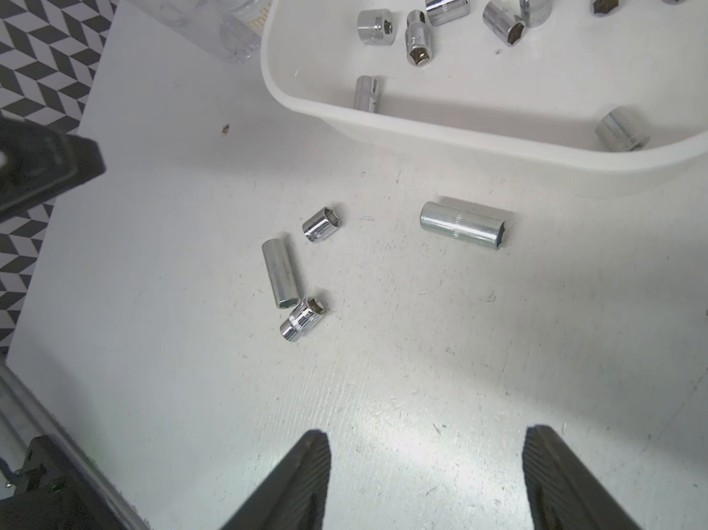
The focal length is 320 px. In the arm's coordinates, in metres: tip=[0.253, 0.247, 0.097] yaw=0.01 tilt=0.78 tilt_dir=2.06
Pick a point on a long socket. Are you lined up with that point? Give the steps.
Long socket: at (462, 224)
Spot straight below the gripper: (473, 389)
Error right in the picture ≈ -0.001 m
Error up in the picture ≈ 0.082 m
Picture right, in the arm's axes = (cos(yaw), sin(yaw)) = (cos(0.01), sin(0.01)) = (1.000, 0.010)
Picture up, in the arm's axes = (-sin(yaw), cos(yaw)) = (-0.010, 1.000)
Move = error right × picture right + error up × picture up = -0.001 × (1.000, 0.010) + 0.082 × (-0.010, 1.000) = (-0.002, 0.082) m
New position = tip + move = (0.253, 0.247) + (-0.002, 0.082) = (0.251, 0.329) m
Length of the move = √((-0.002)² + 0.082²) = 0.082 m
Lined up (within 0.02 m)? 0.082 ≥ 0.02, so no
